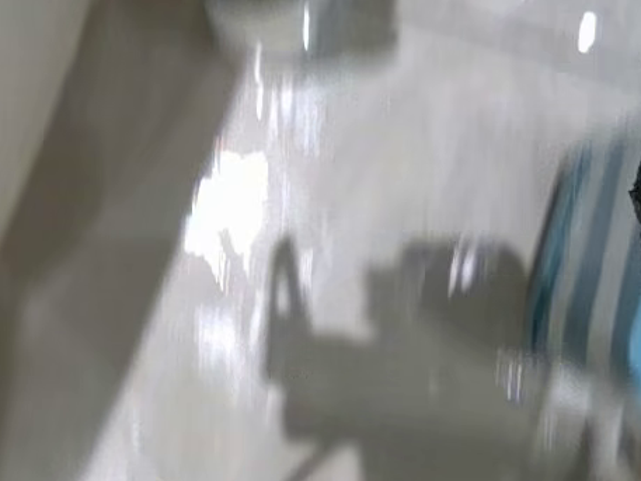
(1) What's the camera depth reading for pixel (258,443) (millimeters)?
Solution: 454 mm
(2) how far away is pixel (220,297) from pixel (190,62)
(in millimeters)
Solution: 121 mm
(3) I need to know: is pixel (342,424) nearer the camera than pixel (624,341) is?
Solution: No
(4) Quick one: depth of pixel (240,307) (millimeters)?
Solution: 455 mm
(5) What's the z-distance of pixel (220,297) from the camera (millimeters)?
Solution: 455 mm
(6) Is it more than 600 mm from the camera to pixel (190,62)?
Solution: No
